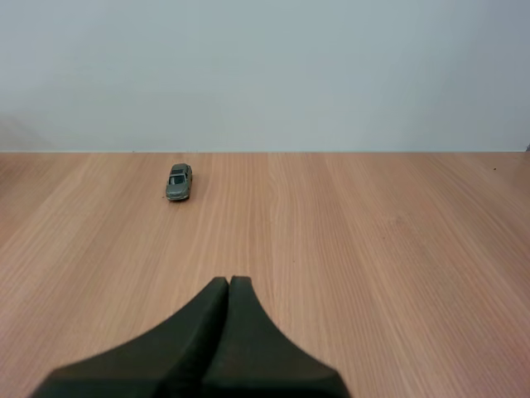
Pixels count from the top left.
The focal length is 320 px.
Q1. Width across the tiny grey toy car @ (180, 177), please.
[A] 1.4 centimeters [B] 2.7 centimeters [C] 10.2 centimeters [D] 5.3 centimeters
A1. B

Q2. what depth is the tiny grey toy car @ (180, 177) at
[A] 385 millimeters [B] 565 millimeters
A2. A

